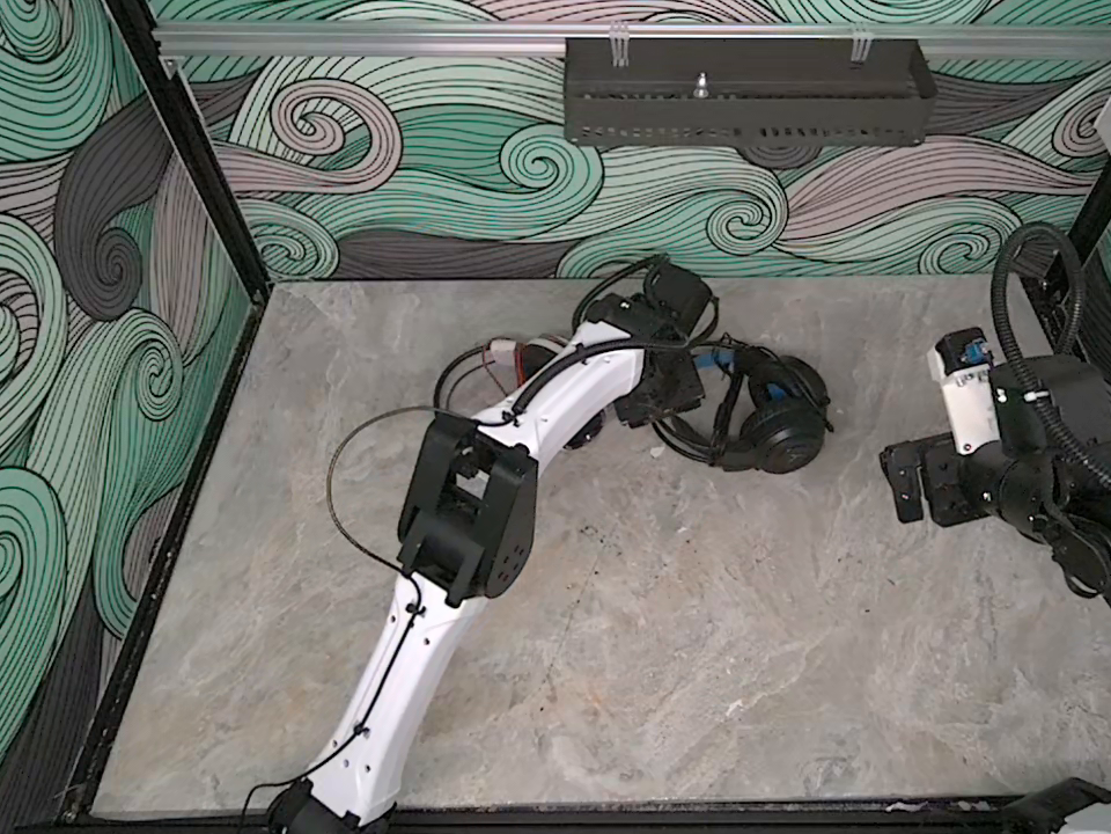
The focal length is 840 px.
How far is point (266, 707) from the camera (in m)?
0.86
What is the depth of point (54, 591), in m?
0.84
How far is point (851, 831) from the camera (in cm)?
78.6
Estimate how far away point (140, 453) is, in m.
0.99
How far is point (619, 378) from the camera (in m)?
0.75
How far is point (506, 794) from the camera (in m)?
0.80
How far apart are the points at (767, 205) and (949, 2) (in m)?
0.35
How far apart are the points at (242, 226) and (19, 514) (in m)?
0.53
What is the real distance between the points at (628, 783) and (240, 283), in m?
0.89
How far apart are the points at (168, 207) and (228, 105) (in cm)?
14.9
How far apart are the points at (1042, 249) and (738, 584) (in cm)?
72.0
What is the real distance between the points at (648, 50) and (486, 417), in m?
0.53
